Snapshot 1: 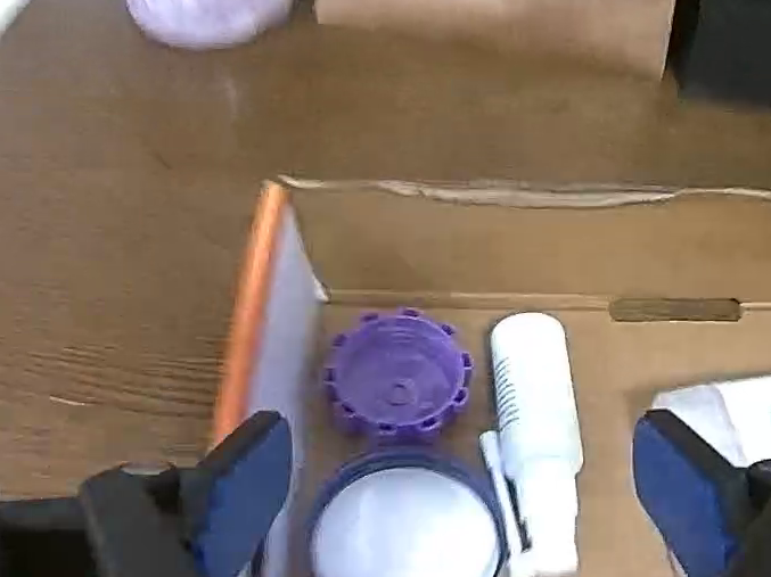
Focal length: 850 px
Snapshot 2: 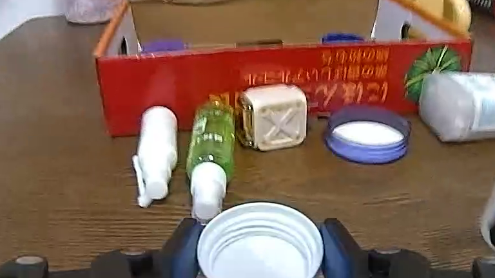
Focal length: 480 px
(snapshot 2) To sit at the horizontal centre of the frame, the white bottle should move right.
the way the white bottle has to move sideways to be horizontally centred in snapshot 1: left.
